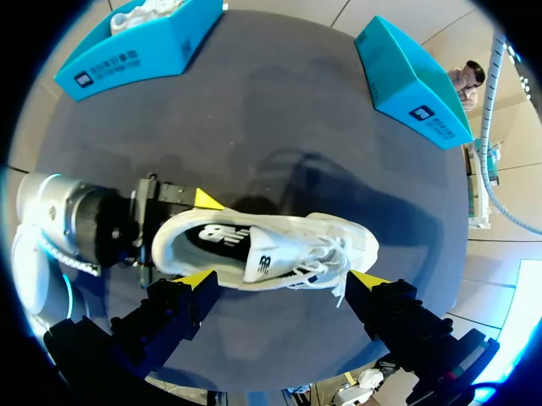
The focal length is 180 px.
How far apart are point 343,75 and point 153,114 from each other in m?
0.395

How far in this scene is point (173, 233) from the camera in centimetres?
12.1

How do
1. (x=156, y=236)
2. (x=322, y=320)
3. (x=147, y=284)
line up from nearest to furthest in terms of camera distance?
(x=156, y=236) → (x=147, y=284) → (x=322, y=320)

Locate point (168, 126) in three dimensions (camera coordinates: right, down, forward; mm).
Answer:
(-181, -130, 219)

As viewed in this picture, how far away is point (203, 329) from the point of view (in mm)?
218

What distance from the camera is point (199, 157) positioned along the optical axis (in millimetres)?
232

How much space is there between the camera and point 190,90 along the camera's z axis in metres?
0.228

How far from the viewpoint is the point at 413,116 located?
29.7 centimetres

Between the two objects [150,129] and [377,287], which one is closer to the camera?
[377,287]

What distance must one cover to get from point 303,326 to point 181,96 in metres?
0.449

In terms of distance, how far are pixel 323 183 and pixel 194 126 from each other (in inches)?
8.87

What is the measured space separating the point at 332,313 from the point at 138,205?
1.108 feet

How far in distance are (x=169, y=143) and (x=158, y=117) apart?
6.2 cm

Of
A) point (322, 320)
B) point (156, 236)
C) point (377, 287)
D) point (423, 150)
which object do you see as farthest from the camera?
point (423, 150)

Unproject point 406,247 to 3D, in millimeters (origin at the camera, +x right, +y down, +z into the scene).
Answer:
(277, 89, 325)

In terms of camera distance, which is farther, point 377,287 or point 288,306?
point 288,306

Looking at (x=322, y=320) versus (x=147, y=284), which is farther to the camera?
(x=322, y=320)

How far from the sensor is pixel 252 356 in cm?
23.3

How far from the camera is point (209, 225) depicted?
190 mm

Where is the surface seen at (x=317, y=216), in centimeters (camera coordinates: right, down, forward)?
(5.0, 1.3, 25.9)

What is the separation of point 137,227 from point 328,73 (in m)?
0.432

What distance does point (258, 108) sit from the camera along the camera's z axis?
0.841 ft

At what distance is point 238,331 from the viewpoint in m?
0.232
